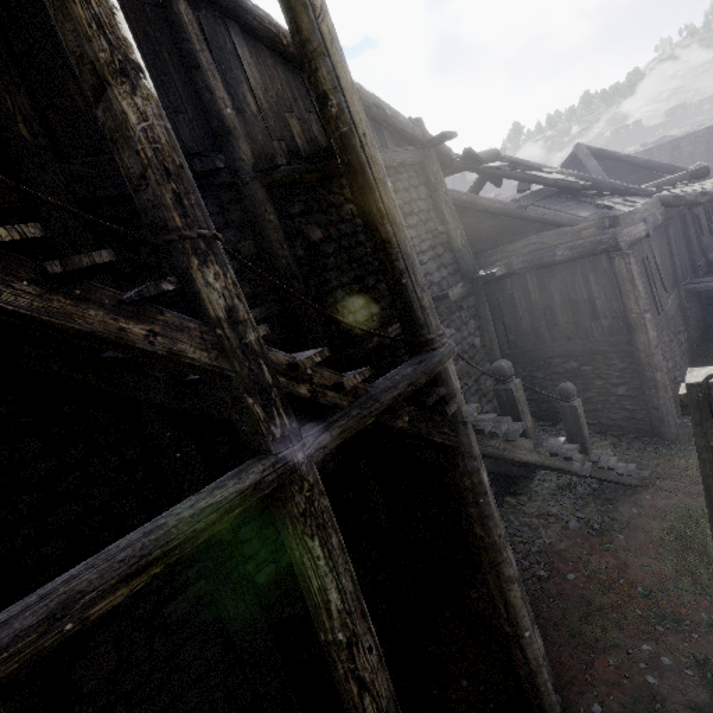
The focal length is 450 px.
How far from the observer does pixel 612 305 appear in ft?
36.5

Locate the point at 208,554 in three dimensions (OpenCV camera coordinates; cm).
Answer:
(-170, 226, 492)

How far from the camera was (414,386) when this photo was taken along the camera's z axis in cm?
449

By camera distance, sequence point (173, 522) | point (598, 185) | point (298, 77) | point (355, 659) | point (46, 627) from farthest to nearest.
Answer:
point (598, 185) → point (298, 77) → point (355, 659) → point (173, 522) → point (46, 627)

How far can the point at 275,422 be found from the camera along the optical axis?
324 centimetres

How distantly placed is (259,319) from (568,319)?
8.99 meters

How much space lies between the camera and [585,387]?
12.1m

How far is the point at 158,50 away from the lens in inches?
213

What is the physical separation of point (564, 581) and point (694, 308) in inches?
481

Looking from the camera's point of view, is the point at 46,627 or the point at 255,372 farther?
the point at 255,372

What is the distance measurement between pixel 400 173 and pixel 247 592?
759cm

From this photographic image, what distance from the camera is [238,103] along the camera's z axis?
6.22 metres

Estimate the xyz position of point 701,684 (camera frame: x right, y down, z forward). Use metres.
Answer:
(4.39, 4.21, 5.85)

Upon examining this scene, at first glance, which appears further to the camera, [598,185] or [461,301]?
[598,185]

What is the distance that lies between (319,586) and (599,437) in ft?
34.4

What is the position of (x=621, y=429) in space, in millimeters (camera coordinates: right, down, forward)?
(6714, 1883, 11690)

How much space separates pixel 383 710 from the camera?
360 cm

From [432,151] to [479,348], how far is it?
4252 mm

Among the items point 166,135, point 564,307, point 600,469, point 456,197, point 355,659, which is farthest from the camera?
point 456,197

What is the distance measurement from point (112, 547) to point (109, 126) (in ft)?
8.63

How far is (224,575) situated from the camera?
16.5ft

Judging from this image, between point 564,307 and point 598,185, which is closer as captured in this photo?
point 564,307

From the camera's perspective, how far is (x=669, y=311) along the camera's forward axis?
12.9 metres
